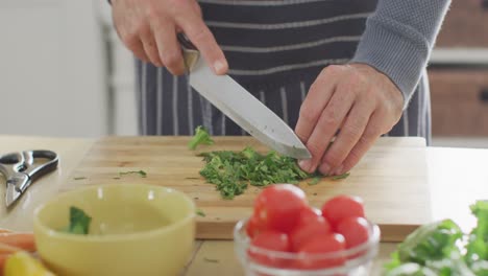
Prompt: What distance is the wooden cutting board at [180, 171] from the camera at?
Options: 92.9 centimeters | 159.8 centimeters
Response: 159.8 centimeters

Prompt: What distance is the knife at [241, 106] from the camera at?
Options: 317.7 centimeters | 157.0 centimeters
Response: 157.0 centimeters

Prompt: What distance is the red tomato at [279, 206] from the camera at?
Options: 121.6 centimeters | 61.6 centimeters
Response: 121.6 centimeters

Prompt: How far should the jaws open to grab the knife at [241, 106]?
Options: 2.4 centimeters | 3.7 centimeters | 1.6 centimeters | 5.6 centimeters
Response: 3.7 centimeters

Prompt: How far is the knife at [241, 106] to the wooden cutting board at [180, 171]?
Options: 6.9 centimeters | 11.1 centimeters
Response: 11.1 centimeters

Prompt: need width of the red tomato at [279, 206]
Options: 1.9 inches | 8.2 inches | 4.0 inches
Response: 1.9 inches

